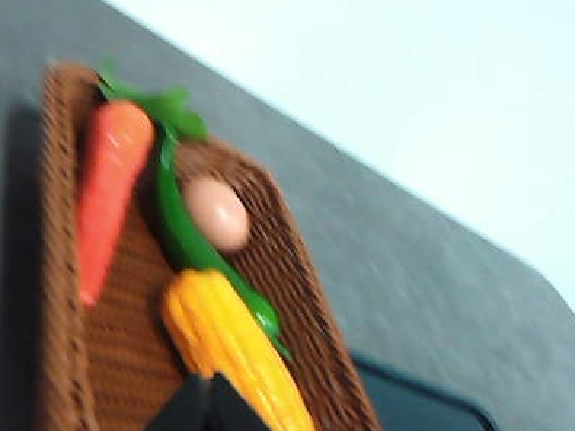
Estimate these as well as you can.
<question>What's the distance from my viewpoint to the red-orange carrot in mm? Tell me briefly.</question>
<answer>Roughly 377 millimetres from the viewpoint.</answer>
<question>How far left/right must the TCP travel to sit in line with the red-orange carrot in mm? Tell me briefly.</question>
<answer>56 millimetres to the left or so.</answer>
